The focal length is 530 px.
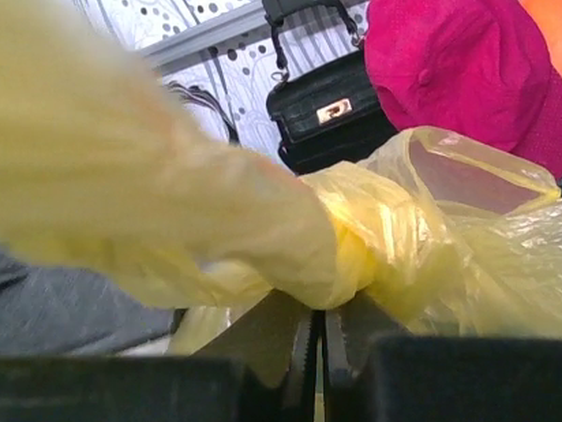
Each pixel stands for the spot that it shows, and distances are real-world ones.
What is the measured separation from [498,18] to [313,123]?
0.788 feet

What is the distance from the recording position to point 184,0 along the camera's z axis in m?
0.695

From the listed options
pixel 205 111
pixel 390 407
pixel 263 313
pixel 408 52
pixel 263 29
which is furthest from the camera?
pixel 205 111

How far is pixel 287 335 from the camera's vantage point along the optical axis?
8.6 centimetres

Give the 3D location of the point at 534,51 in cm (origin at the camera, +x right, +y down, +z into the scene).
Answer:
(22.8, -14.4, 45.8)

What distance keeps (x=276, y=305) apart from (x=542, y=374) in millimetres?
72

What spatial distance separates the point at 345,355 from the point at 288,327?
0.016 metres

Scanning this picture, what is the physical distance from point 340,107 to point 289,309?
52.5 cm

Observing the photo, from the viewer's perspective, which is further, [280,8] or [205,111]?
[205,111]

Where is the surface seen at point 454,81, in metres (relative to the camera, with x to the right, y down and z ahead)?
(0.160, -0.119, 0.475)

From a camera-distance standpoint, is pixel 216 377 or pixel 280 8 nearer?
pixel 216 377

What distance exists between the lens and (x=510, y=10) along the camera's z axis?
0.454m

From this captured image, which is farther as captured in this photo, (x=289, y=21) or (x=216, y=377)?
(x=289, y=21)

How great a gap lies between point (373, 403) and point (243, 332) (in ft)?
0.189

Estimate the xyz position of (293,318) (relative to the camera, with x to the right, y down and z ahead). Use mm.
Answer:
(2, 19, 94)

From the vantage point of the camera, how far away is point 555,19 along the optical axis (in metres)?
0.465

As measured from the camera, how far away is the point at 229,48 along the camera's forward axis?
0.708 metres

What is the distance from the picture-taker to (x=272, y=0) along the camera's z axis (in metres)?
0.605

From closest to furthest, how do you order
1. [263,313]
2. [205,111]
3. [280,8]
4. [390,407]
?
[390,407] < [263,313] < [280,8] < [205,111]

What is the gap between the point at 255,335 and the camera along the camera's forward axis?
0.087m

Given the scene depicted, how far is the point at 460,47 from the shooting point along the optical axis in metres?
0.452

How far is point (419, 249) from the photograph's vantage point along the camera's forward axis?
0.112 meters
